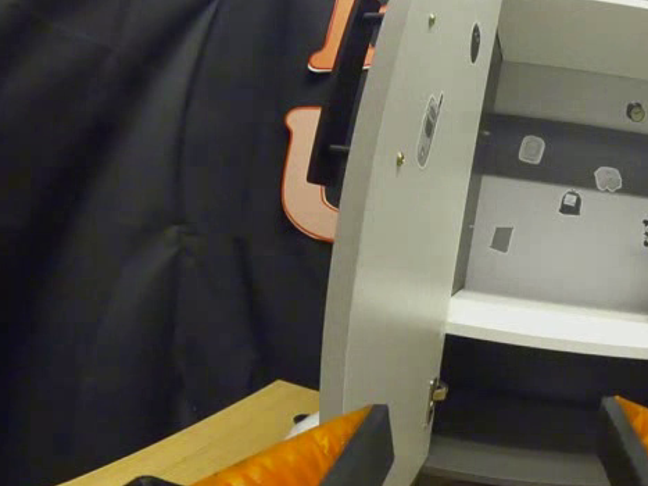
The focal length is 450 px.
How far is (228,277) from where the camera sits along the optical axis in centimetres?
109.5

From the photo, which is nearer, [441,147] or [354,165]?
[354,165]

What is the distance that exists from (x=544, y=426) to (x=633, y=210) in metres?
0.43

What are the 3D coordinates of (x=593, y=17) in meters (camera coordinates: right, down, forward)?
(0.321, -0.337, 0.424)

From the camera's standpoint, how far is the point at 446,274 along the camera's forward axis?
41.7cm

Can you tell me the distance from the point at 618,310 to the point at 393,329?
1.809ft

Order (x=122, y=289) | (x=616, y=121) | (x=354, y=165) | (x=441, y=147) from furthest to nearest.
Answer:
(x=122, y=289) → (x=616, y=121) → (x=441, y=147) → (x=354, y=165)

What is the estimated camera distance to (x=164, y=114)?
93.1cm

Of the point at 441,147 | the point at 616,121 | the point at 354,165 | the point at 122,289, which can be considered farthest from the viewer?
the point at 122,289

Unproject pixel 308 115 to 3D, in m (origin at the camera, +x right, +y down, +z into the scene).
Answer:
(-0.048, -0.319, 0.978)

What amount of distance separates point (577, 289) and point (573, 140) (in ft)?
0.95

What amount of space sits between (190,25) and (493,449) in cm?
111.7

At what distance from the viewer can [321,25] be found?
97.4cm

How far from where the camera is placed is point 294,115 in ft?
3.26

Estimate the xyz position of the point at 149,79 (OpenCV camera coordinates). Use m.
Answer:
(-0.416, -0.373, 0.870)

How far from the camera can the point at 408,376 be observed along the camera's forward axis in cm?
34.1

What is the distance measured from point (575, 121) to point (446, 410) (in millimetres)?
570

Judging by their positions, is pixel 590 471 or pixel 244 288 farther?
pixel 244 288

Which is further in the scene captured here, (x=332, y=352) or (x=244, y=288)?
(x=244, y=288)

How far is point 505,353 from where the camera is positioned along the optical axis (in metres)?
0.66

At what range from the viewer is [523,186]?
2.211 ft

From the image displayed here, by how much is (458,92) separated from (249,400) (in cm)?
80.6

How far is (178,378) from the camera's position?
3.433 ft
